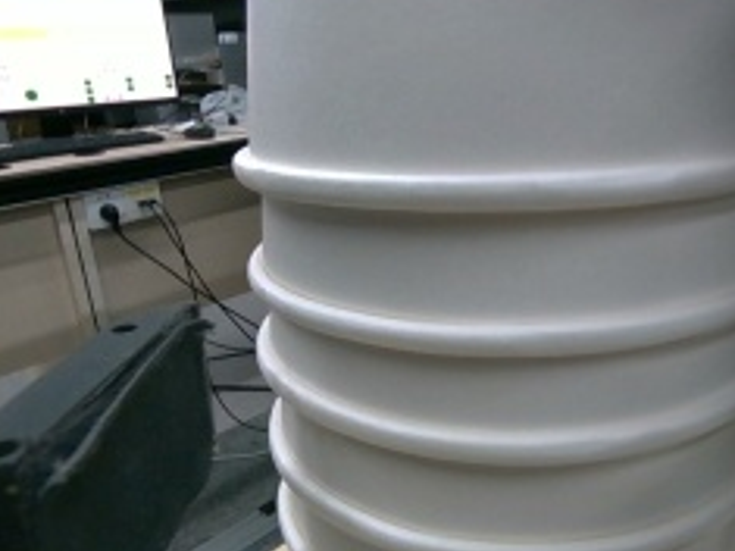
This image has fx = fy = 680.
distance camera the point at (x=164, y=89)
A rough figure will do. 189 centimeters
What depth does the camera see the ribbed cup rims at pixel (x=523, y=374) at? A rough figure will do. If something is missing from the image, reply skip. 6 centimeters
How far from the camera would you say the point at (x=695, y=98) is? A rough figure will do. 6 centimeters
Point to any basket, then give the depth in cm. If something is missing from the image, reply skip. skip
